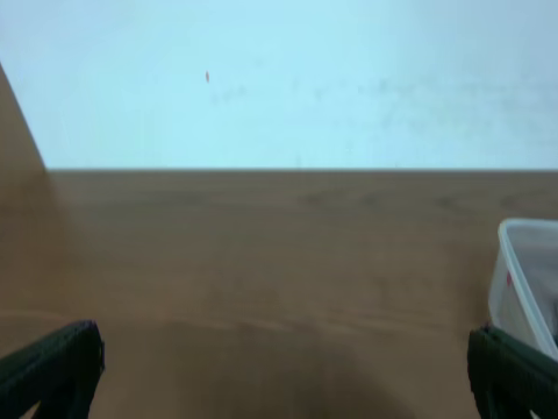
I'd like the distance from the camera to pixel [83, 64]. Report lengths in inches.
Close to 23.9 in.
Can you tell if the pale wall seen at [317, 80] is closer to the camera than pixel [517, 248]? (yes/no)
No.
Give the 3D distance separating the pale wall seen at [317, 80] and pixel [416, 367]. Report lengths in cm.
I get 41.8 cm.
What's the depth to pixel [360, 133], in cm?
Looks like 61.3 cm.
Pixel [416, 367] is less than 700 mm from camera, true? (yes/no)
Yes.
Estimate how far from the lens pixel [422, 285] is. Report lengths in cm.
Maybe 42.4 cm.
